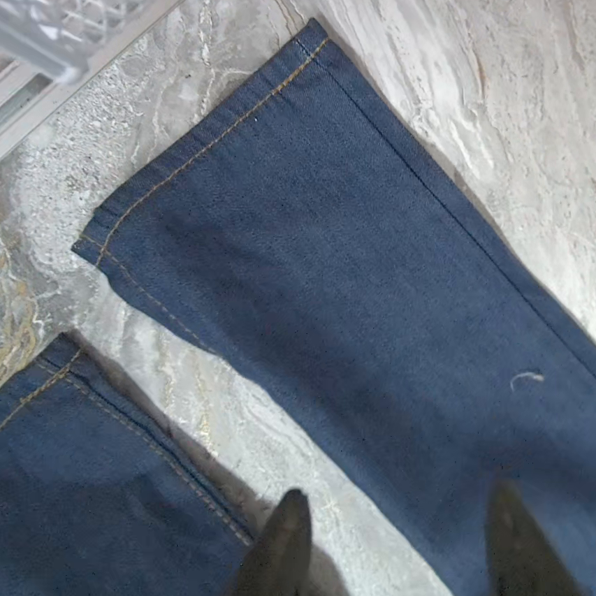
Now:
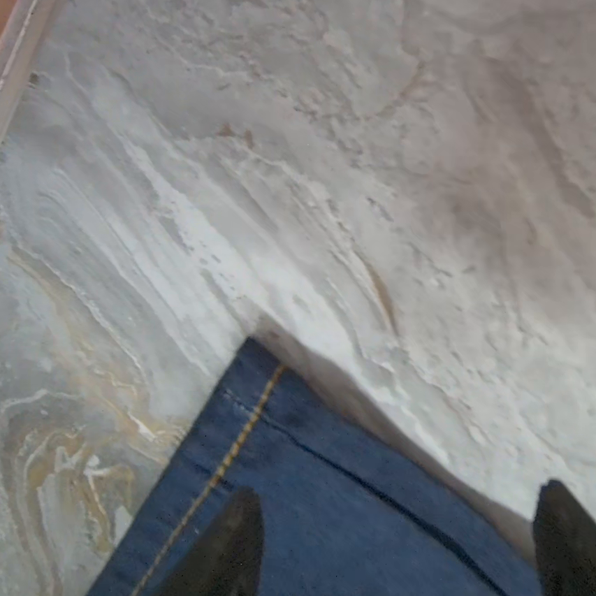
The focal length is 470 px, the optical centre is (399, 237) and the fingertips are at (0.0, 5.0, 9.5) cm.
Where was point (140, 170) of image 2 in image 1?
out of view
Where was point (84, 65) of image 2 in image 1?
out of view
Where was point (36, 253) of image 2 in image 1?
out of view
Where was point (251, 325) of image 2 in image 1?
[407, 70]
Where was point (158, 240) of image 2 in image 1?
[366, 8]
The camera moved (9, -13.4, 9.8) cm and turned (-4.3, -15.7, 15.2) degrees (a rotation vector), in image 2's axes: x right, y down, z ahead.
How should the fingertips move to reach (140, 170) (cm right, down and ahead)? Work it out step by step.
Same point in image 1: out of view, so can't triangulate
Depth by eye ≈ 14.3 cm
Right of the camera = (x - centre x) · depth / focal length = (140 - 399) · 14.3 / 470 = -7.9 cm
Down from the camera = (y - centre y) · depth / focal length = (170 - 237) · 14.3 / 470 = -2.0 cm
Offset = (right, down, depth) - fingertips = (-7.9, -2.0, 14.3) - (0.0, 5.0, 9.5) = (-7.9, -7.0, 4.8) cm
Between the fingers? no
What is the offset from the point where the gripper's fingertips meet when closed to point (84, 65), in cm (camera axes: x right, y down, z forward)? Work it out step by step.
Same point in image 1: out of view, so can't triangulate
Depth by eye ≈ 14.4 cm
Right of the camera ≈ -9.6 cm
Down from the camera ≈ -5.0 cm
Offset = (right, down, depth) - fingertips = (-9.6, -5.0, 14.4) - (0.0, 5.0, 9.5) = (-9.6, -10.0, 4.9) cm
Between the fingers? no
